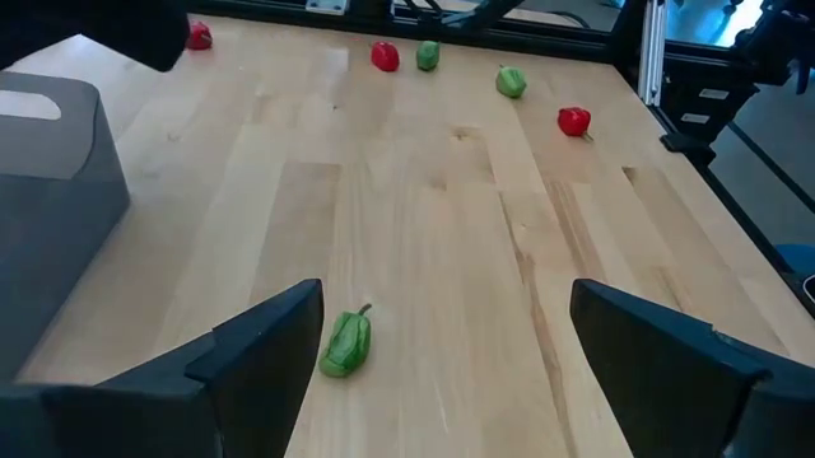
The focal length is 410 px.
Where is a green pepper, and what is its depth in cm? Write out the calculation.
Position in the image: (344, 355)
Opposite edges: (333, 333), (368, 348)
Apparent size = √((368 - 333)² + (348 - 333)²) = 38 px
Real size ≈ 2.1 cm
Depth = focal length · real size / apparent size = 410 · 2.1 / 38 = 22.7 cm
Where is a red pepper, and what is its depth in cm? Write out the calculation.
Position in the image: (573, 116)
Opposite edges: (558, 121), (590, 121)
Apparent size = 590 - 558 = 32 px
Real size ≈ 3.3 cm
Depth = focal length · real size / apparent size = 410 · 3.3 / 32 = 42.3 cm
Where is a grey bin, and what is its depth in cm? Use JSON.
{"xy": [60, 154], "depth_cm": 28.8}
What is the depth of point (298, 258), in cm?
28.8
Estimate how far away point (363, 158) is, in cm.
37.3
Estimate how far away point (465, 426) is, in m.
0.226
